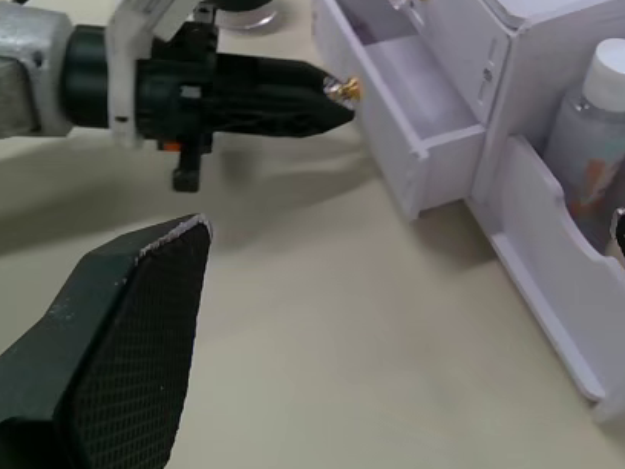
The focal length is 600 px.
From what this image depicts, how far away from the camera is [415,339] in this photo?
275mm

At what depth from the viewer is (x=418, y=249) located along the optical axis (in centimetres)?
30.3

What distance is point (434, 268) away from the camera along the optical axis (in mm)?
296

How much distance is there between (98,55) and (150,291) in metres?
0.231

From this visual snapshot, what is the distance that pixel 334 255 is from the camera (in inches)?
11.86

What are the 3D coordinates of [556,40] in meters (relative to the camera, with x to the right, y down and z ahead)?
(0.094, -0.074, 0.219)

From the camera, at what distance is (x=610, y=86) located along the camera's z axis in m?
0.213

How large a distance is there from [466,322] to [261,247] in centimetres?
10.6

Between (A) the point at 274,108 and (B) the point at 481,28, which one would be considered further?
(A) the point at 274,108

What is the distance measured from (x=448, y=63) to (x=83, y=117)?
0.175 m

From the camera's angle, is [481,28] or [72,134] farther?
[72,134]

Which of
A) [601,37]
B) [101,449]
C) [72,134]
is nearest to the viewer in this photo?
[101,449]

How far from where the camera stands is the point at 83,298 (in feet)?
0.230

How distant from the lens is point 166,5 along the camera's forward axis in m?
0.241

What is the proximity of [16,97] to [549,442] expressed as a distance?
0.904 feet

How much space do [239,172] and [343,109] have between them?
69mm

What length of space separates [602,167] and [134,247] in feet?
0.694

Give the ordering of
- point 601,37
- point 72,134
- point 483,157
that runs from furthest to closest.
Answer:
point 72,134 → point 483,157 → point 601,37

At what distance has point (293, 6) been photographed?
0.420 m

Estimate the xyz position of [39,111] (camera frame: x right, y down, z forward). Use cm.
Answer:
(-12.7, -5.8, 28.7)

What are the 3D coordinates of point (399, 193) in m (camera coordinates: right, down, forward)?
(0.044, -0.021, 0.301)

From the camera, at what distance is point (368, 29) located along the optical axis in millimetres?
350
